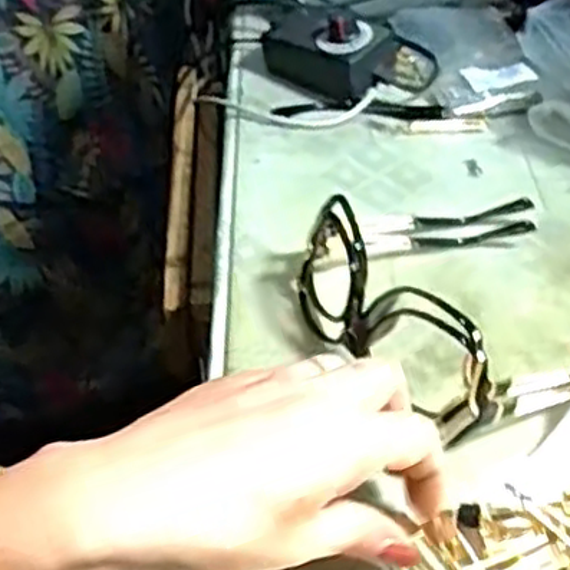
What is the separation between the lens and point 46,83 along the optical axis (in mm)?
1252

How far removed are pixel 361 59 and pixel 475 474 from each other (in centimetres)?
33.6

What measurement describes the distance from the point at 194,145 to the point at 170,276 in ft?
0.508

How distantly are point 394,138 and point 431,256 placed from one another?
13.0 cm

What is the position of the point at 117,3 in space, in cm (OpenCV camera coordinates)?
(-21.9, -36.2, 123.4)

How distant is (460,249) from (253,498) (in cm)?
27.1

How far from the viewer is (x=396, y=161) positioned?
588 mm

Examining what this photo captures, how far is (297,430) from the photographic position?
30.2 cm

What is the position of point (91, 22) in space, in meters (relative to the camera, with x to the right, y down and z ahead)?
(-0.254, -0.340, 1.239)

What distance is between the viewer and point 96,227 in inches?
48.43

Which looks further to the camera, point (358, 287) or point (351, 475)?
point (358, 287)

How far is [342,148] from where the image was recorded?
59.4cm

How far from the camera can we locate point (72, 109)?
1257 millimetres

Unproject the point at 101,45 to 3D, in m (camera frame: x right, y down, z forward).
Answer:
(-0.243, -0.313, 1.246)

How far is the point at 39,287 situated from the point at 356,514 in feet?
3.078

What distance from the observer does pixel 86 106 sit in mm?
1254

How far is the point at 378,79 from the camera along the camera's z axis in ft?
2.101

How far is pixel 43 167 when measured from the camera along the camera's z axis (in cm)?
125.8

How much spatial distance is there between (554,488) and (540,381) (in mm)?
68
